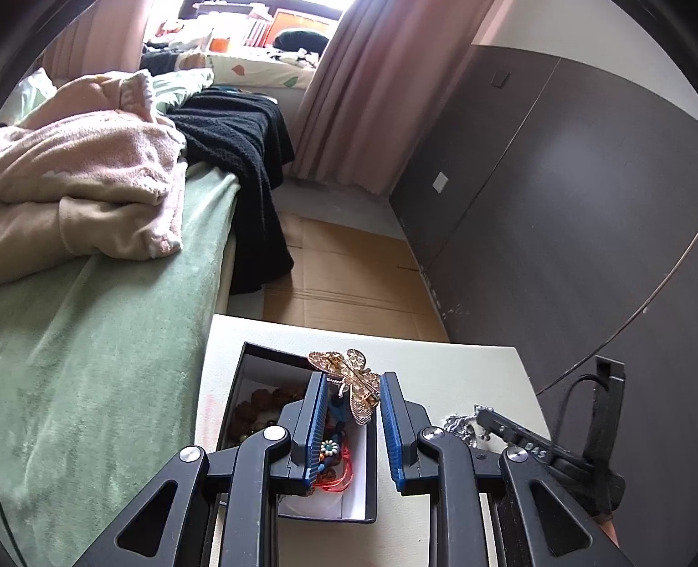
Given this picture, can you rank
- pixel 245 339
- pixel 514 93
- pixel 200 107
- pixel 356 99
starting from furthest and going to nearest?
pixel 356 99
pixel 514 93
pixel 200 107
pixel 245 339

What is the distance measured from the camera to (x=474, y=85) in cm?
101.0

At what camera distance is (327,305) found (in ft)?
3.06

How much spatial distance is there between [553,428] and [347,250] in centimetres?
101.5

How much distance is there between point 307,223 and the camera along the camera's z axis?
1238 mm

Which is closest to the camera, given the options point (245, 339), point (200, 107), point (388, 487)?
point (388, 487)

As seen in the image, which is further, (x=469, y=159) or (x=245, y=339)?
(x=469, y=159)

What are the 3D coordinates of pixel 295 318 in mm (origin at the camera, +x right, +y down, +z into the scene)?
(-165, 107, 848)

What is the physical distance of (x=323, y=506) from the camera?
0.528 ft

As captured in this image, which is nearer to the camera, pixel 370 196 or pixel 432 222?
pixel 432 222

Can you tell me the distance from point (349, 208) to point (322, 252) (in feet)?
1.48

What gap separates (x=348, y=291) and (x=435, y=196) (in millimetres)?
654

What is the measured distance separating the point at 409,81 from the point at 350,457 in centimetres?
154.0

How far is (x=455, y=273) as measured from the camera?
3.486ft

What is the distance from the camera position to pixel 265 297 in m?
0.86

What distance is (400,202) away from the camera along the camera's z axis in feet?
5.16

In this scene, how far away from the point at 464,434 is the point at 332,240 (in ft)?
3.42

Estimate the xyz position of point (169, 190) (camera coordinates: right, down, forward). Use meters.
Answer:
(-0.244, -0.133, 0.311)

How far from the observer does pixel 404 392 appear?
27.3cm

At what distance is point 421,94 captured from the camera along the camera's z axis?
117.3cm

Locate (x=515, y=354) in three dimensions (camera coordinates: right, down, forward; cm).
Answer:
(26.7, 10.8, 38.1)

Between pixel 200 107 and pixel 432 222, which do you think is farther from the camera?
pixel 432 222

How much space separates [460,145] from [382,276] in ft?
2.38
